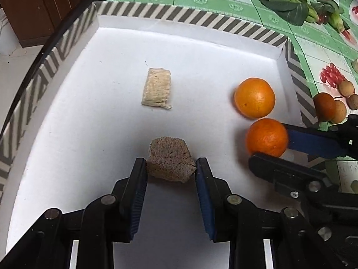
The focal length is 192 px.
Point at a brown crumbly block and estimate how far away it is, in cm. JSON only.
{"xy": [170, 163], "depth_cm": 11.4}
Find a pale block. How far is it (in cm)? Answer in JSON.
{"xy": [157, 92], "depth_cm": 14.5}
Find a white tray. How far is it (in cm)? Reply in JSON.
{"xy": [80, 109], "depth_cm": 15.1}
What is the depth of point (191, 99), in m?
0.164
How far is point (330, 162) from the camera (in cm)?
10.4
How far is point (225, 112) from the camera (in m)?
0.160
